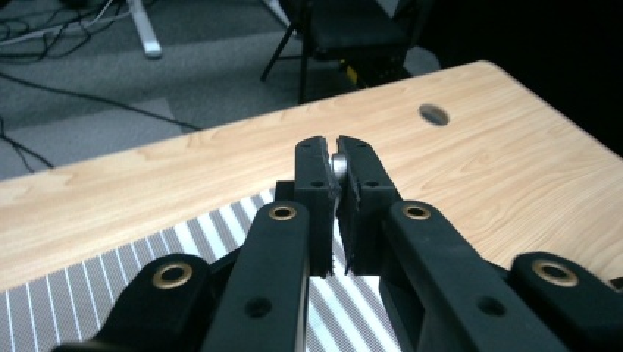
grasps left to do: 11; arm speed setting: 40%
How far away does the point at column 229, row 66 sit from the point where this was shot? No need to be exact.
Roughly 160 cm from the viewpoint.
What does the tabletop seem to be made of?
It seems to be made of light wood or a wood-look laminate.
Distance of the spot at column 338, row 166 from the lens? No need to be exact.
10 cm or so.
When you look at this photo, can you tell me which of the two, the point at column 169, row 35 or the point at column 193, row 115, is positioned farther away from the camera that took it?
The point at column 169, row 35 sits farther back.
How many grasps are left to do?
11 grasps
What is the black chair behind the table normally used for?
Sitting on
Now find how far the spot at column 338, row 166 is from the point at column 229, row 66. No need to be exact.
Looks like 165 cm.
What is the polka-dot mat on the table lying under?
The mat has stripes rather than polka dots, and it lies under the gripper.
